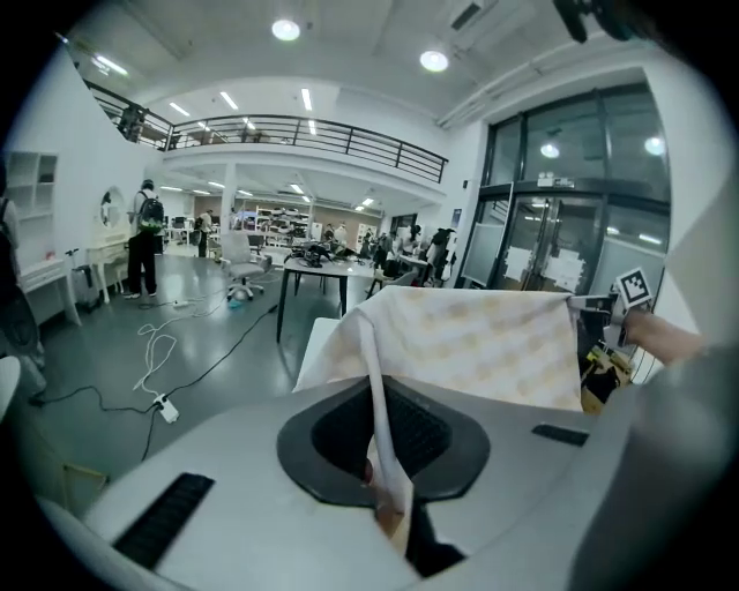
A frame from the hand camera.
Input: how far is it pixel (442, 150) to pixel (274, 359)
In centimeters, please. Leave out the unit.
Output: 578.5
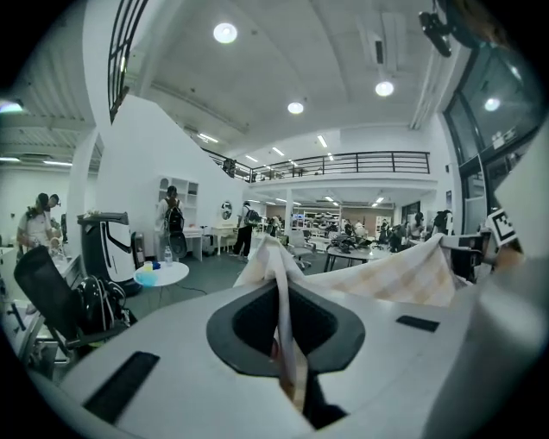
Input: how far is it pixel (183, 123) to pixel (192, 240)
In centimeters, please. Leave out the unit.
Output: 626.3
